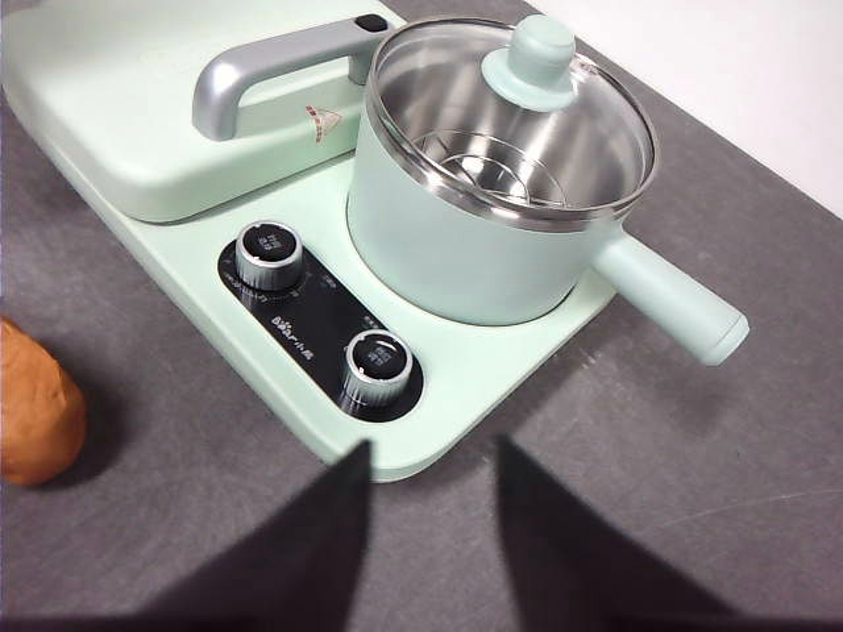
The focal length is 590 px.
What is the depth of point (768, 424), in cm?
41.9
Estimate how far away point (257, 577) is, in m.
0.074
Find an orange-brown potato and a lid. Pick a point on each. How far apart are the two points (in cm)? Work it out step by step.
Orange-brown potato: pixel (42, 433), depth ≈ 25.9 cm
Lid: pixel (531, 141), depth ≈ 35.9 cm
Offset across the image ≈ 27.7 cm
Depth offset = 35.9 - 25.9 = 10.0 cm
Straight-line distance = √(offset across the image² + depth offset²) = √(27.7² + 10.0²) = 29.4 cm
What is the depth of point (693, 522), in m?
0.359
